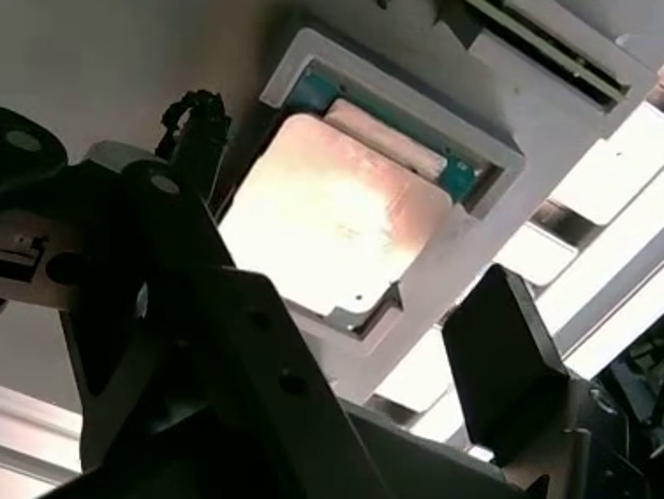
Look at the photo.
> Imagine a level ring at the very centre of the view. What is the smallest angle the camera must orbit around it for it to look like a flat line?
54°
